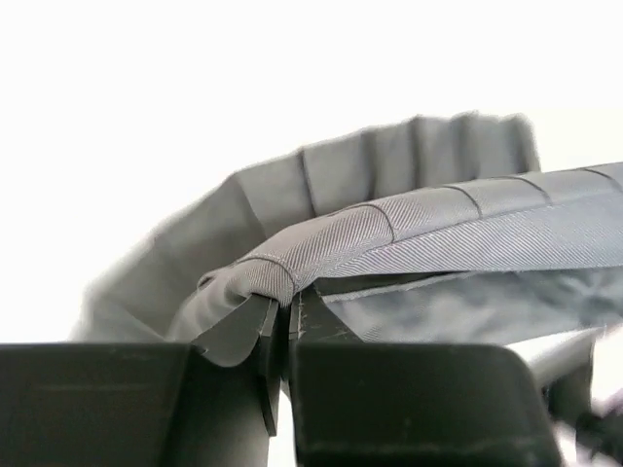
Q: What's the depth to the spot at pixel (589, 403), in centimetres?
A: About 52.0 cm from the camera.
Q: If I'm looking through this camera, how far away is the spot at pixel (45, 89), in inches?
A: Roughly 9.8 in from the viewpoint.
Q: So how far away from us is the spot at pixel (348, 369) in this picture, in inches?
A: Maybe 1.3 in.
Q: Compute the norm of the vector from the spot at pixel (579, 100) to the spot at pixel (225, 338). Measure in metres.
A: The distance is about 0.542 m.
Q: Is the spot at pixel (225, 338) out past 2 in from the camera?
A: yep
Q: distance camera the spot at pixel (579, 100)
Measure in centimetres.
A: It's about 45.4 cm away.
